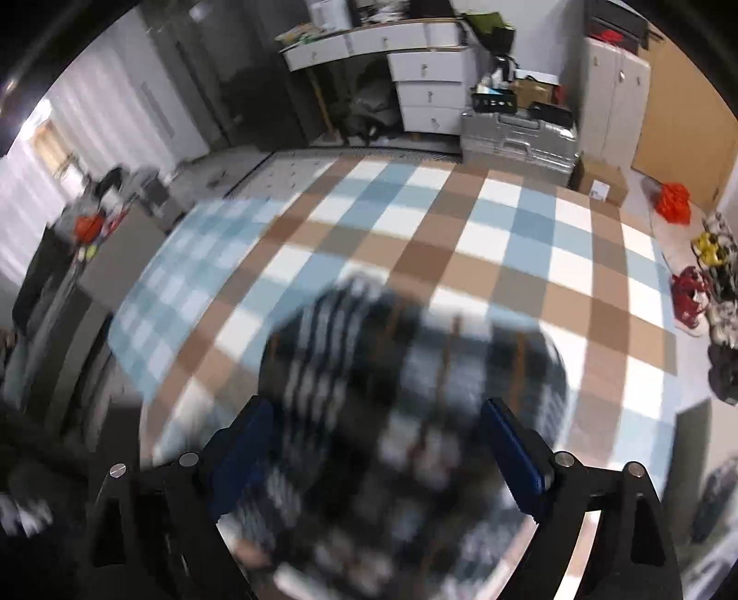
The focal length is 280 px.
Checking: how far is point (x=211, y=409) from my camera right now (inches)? 12.3 in
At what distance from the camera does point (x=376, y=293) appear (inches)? 13.4 in
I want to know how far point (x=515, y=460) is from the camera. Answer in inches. 3.3 in
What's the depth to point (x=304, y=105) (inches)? 52.5 in
